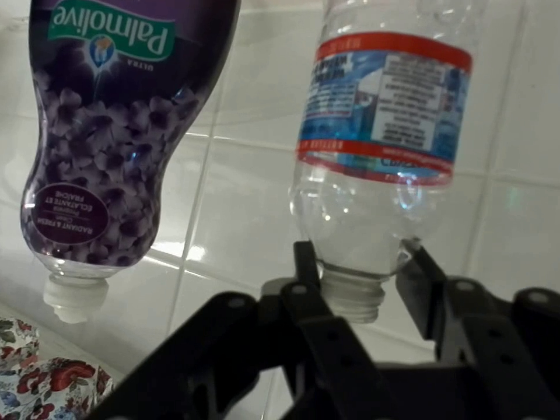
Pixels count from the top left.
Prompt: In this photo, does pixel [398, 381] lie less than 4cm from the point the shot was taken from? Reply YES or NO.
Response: NO.

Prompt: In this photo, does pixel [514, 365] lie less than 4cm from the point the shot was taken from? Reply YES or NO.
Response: NO.

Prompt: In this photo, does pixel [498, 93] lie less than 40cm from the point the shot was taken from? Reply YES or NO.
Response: YES.

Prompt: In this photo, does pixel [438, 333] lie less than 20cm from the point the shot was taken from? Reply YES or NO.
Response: YES.

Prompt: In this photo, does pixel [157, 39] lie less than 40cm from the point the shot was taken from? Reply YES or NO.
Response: YES.

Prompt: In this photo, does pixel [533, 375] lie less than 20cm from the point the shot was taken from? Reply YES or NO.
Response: YES.

